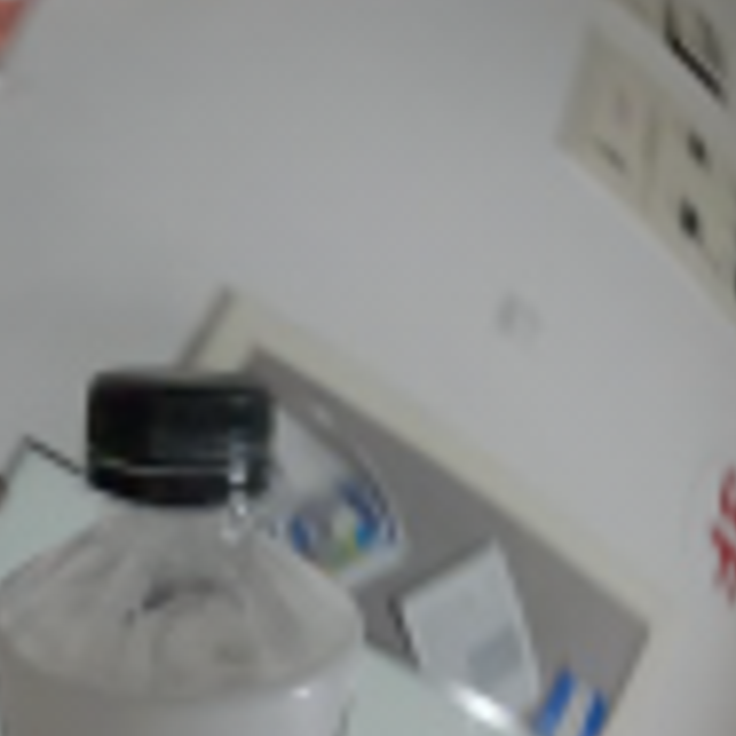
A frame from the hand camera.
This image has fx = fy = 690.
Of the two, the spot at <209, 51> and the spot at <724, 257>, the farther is the spot at <724, 257>.
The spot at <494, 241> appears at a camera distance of 127 cm.
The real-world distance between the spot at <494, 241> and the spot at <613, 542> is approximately 60 cm.
